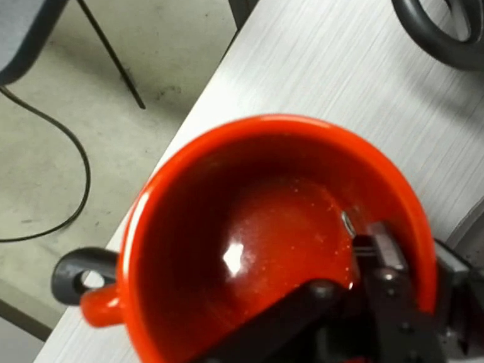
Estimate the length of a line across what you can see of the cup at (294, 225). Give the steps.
Actual size ~ 9.4 cm
Opposite edges: (117, 270), (415, 196)
Apparent size = sqrt((415 - 117)**2 + (270 - 196)**2) = 307 px
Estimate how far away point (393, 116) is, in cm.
31.7
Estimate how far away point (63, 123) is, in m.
1.255
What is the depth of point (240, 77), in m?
0.310
